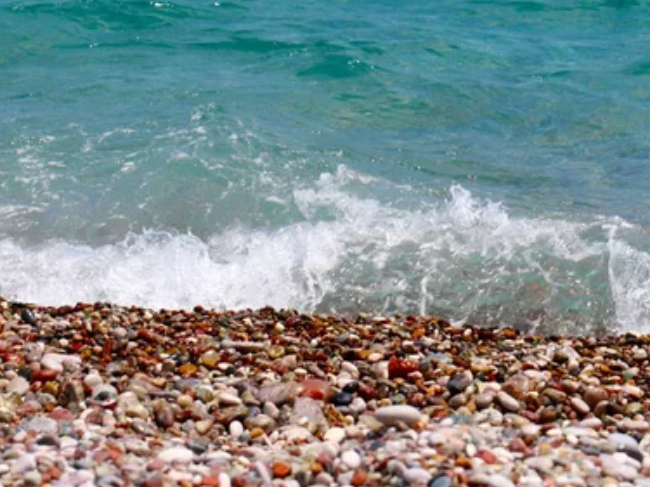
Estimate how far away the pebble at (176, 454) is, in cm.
496.5
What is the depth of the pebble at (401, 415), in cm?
545.3
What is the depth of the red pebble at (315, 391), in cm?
579.3
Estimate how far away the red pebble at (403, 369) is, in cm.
613.3
